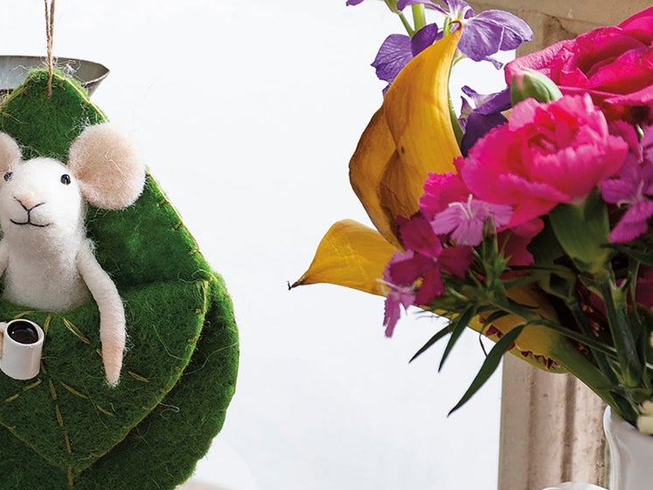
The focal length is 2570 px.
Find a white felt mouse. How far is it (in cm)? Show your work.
Pixel: (49, 228)
Endpoints: (43, 160), (109, 384)
Size in pixels = √((109 - 43)² + (384 - 160)²) = 234 px
Physical size ≈ 6.7 cm
Distance from the camera = focal length · physical size / size in pixels = 2570 · 6.7 / 234 = 73.6 cm
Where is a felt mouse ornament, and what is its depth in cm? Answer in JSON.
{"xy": [85, 313], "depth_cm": 73.8}
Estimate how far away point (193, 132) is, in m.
0.96
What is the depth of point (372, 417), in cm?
93.0
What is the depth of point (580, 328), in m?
0.68
